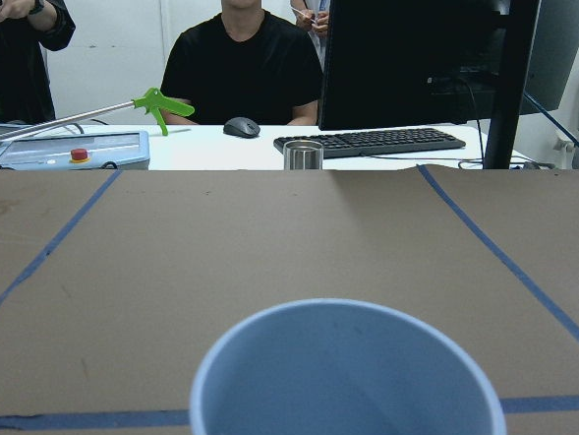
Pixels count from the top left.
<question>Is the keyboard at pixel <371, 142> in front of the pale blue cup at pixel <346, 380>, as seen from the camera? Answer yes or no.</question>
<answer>No</answer>
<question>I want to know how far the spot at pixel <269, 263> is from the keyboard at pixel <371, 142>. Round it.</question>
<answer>74 centimetres</answer>
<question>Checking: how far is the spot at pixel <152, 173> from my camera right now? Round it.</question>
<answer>59 centimetres</answer>
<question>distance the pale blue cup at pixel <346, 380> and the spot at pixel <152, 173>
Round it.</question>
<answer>48 centimetres</answer>
